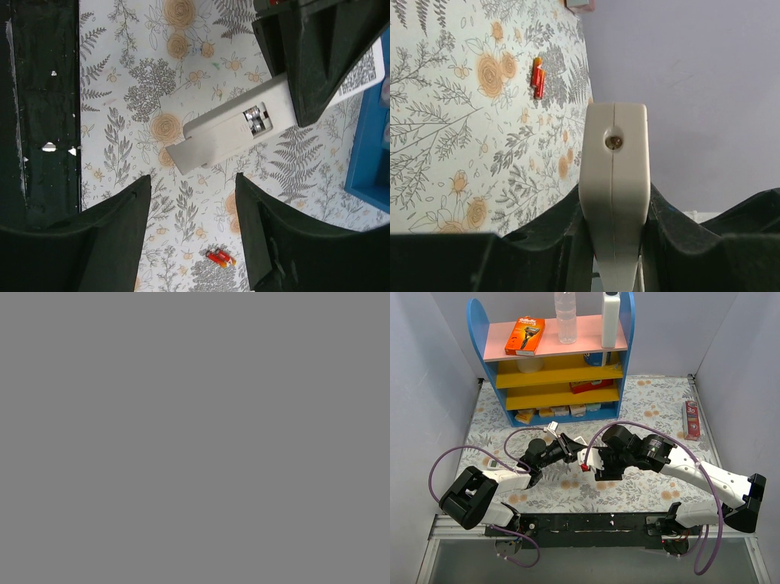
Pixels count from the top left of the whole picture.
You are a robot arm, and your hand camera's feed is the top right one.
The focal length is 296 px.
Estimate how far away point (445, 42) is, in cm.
25.1
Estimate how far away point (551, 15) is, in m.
0.473
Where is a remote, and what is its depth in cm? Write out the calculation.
Location: (613, 190)
Opposite edges: (580, 197), (649, 197)
Span in pixels = 649 - 580 = 69 px
Real span ≈ 2.0 cm
Depth = focal length · real span / span in pixels = 296 · 2.0 / 69 = 8.6 cm
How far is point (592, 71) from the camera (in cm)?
70.7
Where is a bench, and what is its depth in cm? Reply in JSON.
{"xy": [454, 136], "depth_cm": 25.8}
